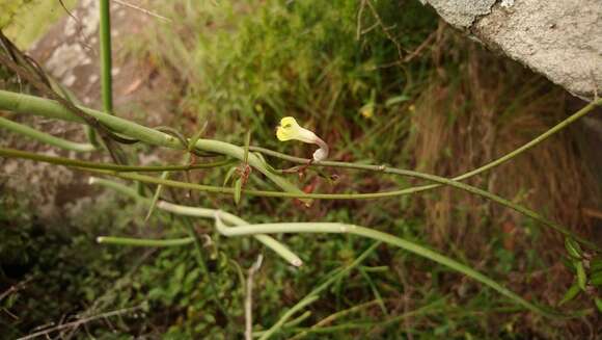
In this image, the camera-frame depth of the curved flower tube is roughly 338 mm.
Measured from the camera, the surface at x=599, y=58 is 338 mm away.
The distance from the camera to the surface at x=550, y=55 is 352 mm.
